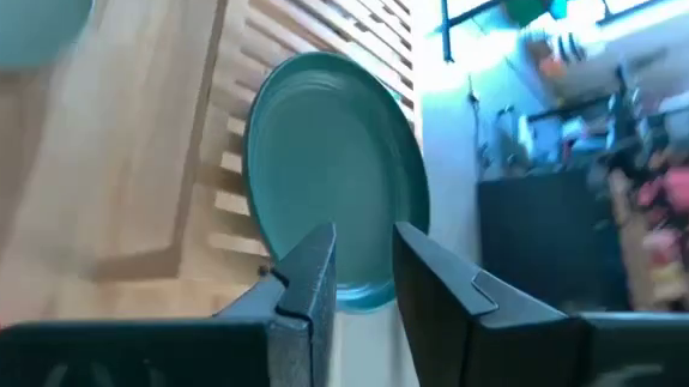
Distance from the end of the fingers to the sage green plate located at (333, 159), please. Round it. Tell me briefly.
Measured from the fingertips, the sage green plate located at (333, 159) is 21 cm away.

